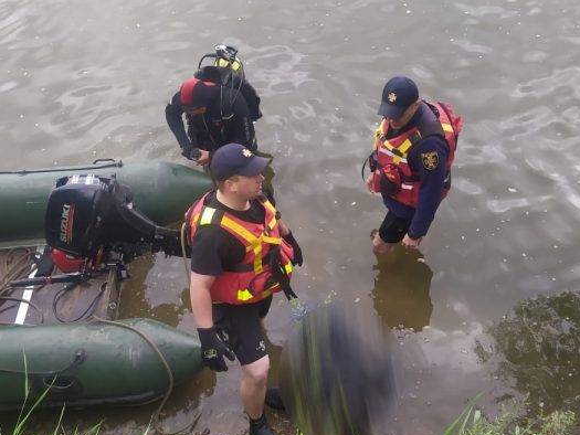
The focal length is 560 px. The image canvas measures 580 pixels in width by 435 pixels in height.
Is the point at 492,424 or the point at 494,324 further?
the point at 494,324

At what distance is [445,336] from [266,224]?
6.39 ft

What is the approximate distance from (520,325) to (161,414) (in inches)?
107

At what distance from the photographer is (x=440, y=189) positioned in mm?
3578

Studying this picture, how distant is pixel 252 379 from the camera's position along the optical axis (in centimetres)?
324

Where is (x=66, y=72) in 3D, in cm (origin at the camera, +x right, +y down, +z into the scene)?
(-300, -195, 749)

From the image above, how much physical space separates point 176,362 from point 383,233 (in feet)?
6.08

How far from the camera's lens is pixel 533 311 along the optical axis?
4284 mm

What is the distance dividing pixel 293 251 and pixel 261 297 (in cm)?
44

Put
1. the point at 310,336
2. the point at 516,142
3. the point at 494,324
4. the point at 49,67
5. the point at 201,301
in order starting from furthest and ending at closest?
1. the point at 49,67
2. the point at 516,142
3. the point at 494,324
4. the point at 310,336
5. the point at 201,301

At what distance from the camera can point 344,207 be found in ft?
17.7

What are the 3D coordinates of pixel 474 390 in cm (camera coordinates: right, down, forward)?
(128, 120, 386)

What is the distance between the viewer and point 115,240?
4232 millimetres

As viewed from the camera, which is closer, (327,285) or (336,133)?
(327,285)

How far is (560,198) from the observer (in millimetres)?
5085

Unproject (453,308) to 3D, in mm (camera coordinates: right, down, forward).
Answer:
(1301, 727, 4448)

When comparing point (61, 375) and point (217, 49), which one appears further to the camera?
point (217, 49)

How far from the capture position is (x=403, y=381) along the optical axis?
394 centimetres

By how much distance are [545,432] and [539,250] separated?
1.75 metres

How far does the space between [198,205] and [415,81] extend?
419 cm

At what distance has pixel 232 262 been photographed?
3.01m

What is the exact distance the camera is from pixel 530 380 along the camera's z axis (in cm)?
383

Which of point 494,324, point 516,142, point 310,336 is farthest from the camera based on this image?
point 516,142
